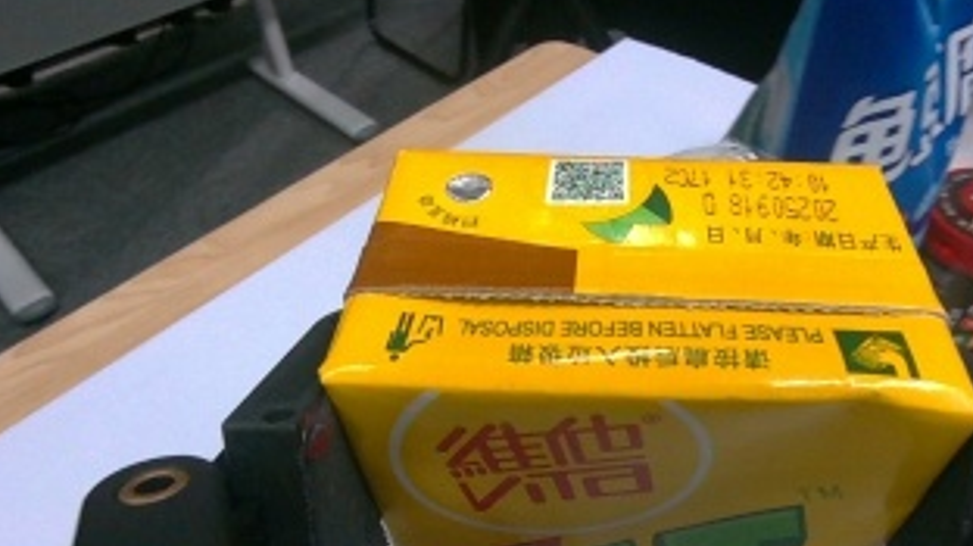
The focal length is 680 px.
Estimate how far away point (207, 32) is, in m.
1.912
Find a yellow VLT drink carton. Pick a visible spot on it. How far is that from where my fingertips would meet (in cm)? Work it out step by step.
Where the fingertips would meet: at (609, 370), depth ≈ 11.4 cm
Yellow VLT drink carton: at (656, 397), depth ≈ 6.9 cm
Ahead = object depth - fingertip depth = 6.9 - 11.4 = -4.5 cm
Right of the fingertips ≈ 0.1 cm
Down from the fingertips ≈ 0.0 cm
Distance = √(ahead² + right² + down²) = √((-4.5)² + 0.1² + 0.0²) = 4.5 cm
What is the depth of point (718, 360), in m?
0.071
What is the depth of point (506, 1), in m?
1.444
